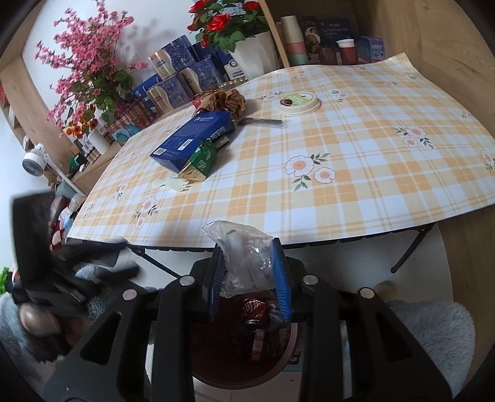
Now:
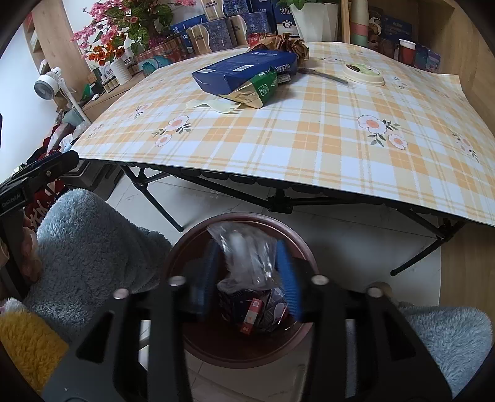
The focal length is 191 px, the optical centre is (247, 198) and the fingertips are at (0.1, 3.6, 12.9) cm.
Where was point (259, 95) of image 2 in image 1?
[199, 171]
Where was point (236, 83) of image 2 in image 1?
[181, 163]
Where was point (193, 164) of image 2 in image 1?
[162, 243]
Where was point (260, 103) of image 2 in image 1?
[202, 176]
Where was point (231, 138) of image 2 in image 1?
[184, 216]
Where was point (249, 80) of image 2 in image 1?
[189, 159]
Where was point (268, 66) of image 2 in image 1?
[201, 140]
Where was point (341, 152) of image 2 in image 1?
[265, 209]
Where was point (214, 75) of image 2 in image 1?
[164, 157]
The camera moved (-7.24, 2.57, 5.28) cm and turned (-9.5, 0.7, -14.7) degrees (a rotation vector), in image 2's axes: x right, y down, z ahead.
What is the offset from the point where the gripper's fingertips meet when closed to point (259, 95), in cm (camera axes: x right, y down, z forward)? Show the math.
Match in image 1: (199, 171)
Lens distortion: noticeable, but triangulation still works here
With the camera's turn undone = (199, 171) rotated by (9.5, -0.7, 14.7) degrees = (207, 125)
Shift in x = 207 − 259 = -52 px
Pixels from centre = 207 − 247 = -40 px
Depth = (focal length × move right − pixels from centre × move ahead) / shift = (191 × (-7.24) − (-40) × 5.28) / (-52) = (-1382.84 − (-211.2)) / (-52) = -1171.64 / (-52) = 22.5 cm
Right of the camera ≈ 1.5 cm
Down from the camera ≈ -13.4 cm
From the fingertips = (right, down, depth) − fingertips = (1.5, -13.4, 22.5) − (0.1, 3.6, 12.9) = (1.4, -17.0, 9.6) cm
Between the fingers? no
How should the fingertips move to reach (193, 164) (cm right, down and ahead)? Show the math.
Match in image 1: (162, 243)
Lens distortion: too large to triangulate
Depth ≈ 19.2 cm
Right of the camera ≈ -5.7 cm
Down from the camera ≈ -3.5 cm
From the fingertips = (right, down, depth) − fingertips = (-5.7, -3.5, 19.2) − (0.1, 3.6, 12.9) = (-5.8, -7.1, 6.3) cm
Between the fingers? no
